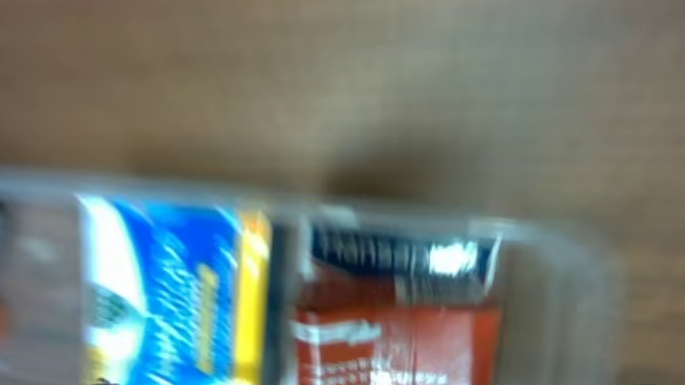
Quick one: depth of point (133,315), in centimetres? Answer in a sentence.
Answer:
It's about 23.5 cm away.
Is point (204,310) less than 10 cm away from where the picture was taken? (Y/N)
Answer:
N
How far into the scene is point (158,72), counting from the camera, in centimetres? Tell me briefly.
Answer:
Roughly 26.2 cm from the viewpoint.
